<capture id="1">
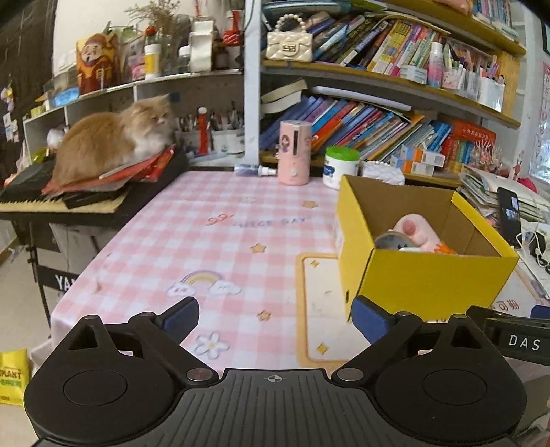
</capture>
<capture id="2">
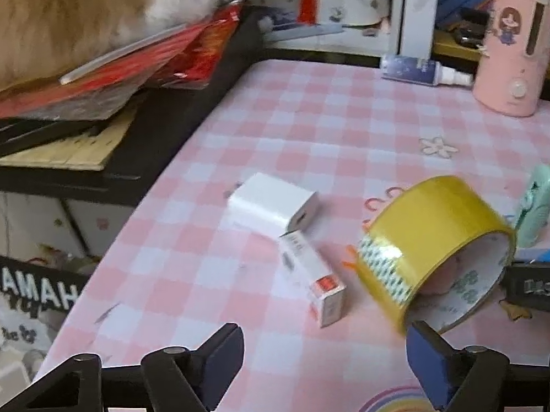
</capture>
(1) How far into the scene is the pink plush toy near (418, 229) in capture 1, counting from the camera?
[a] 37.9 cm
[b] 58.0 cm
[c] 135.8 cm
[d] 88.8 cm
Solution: a
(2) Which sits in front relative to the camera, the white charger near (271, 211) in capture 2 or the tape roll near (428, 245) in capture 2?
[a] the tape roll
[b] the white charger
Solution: a
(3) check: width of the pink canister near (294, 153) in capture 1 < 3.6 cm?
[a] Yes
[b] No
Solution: b
